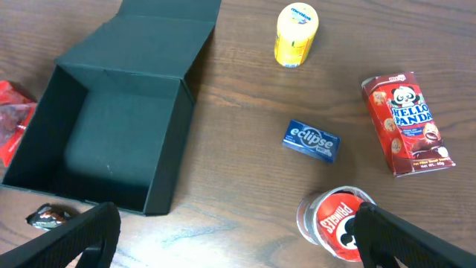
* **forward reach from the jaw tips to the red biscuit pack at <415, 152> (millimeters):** 205
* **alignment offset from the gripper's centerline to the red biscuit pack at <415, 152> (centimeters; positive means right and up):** (23.4, -8.2)
